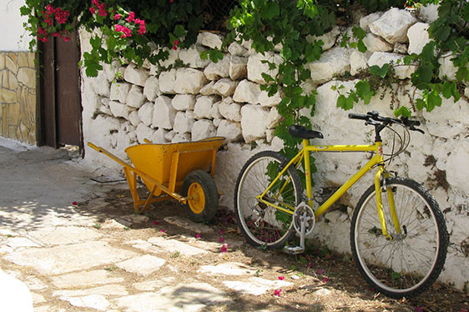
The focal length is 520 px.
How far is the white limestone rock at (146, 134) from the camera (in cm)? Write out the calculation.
Edges: (140, 123), (140, 142)
Physical size: about 22.1 cm
Size in pixels = 142 - 123 = 19 px
Depth = focal length * physical size / size in pixels = 520 * 22.1 / 19 = 604.8 cm
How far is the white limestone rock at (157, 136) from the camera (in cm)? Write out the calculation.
Edges: (150, 139), (165, 139)
Physical size: about 16.6 cm
Size in pixels = 165 - 150 = 15 px
Depth = focal length * physical size / size in pixels = 520 * 16.6 / 15 = 575.5 cm
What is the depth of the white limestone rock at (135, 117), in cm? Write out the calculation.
Edges: (134, 110), (134, 126)
Physical size: about 18.6 cm
Size in pixels = 126 - 110 = 16 px
Depth = focal length * physical size / size in pixels = 520 * 18.6 / 16 = 604.5 cm
